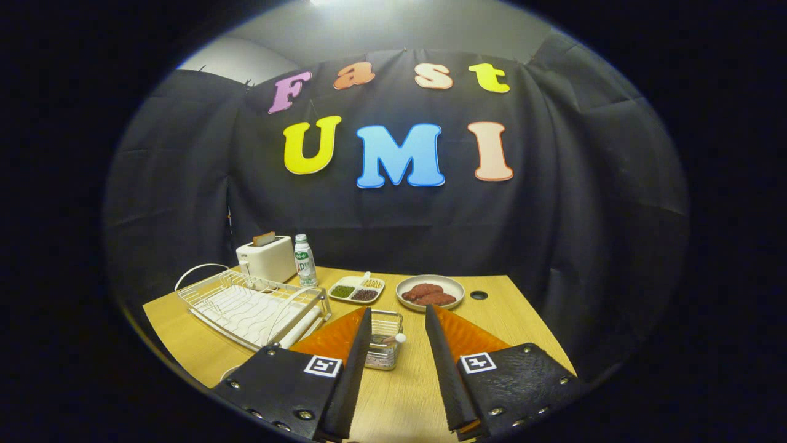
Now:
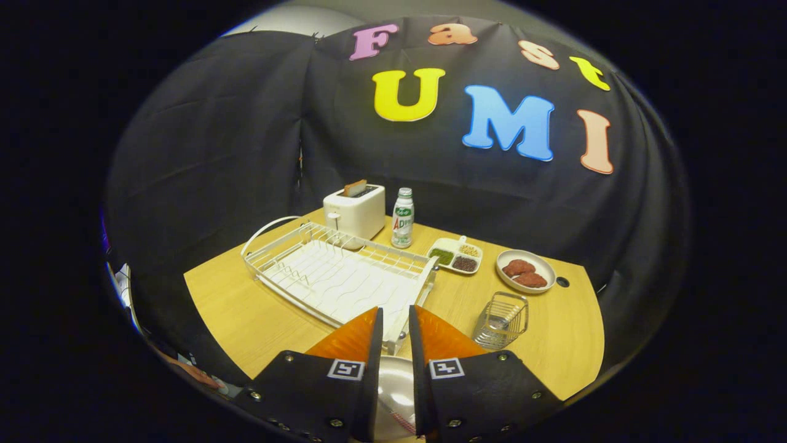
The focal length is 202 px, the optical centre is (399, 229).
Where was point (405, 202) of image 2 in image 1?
[302, 247]
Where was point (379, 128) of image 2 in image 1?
[289, 182]
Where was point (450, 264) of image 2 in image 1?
[349, 297]
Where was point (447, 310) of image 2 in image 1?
hidden
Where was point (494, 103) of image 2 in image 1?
[383, 140]
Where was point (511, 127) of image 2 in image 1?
[400, 161]
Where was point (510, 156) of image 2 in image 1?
[403, 189]
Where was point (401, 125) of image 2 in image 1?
[305, 177]
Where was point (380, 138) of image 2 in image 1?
[290, 191]
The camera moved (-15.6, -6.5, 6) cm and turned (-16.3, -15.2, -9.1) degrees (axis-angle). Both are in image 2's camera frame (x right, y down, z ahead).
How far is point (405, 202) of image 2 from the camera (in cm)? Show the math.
Same point in image 1: (302, 247)
Lens distortion: too large to triangulate
Depth: about 56.1 cm
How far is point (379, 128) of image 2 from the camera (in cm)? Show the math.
Same point in image 1: (289, 182)
Lens distortion: too large to triangulate
Depth: about 76.5 cm
